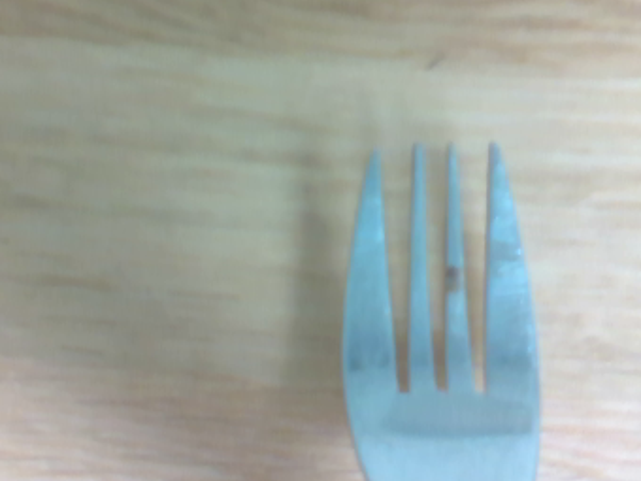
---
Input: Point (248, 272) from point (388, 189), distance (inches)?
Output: 1.0 inches
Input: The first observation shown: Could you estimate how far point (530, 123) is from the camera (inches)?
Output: 7.1 inches
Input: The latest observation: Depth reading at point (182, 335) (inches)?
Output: 6.9 inches
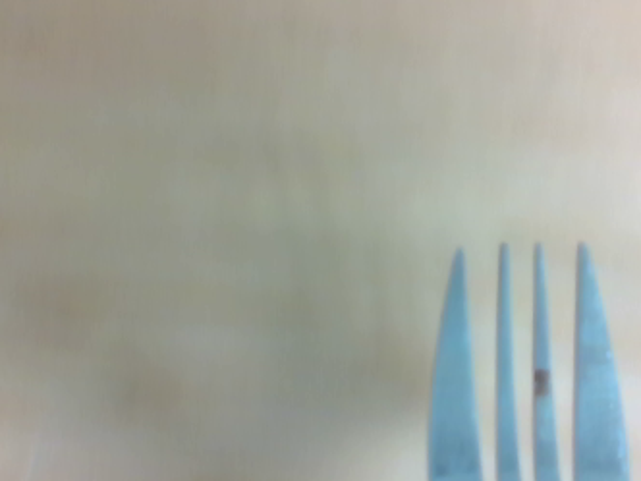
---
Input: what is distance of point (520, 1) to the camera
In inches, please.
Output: 15.0 inches
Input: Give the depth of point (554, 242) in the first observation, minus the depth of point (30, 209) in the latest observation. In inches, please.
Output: -7.6 inches
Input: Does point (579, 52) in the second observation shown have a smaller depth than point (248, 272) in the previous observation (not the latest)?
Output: No
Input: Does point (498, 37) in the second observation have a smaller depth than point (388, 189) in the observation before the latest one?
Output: No
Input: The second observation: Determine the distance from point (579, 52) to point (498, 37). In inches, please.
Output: 1.0 inches
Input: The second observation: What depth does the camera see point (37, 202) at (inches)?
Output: 14.8 inches
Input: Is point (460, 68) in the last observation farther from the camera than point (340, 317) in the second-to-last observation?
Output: Yes
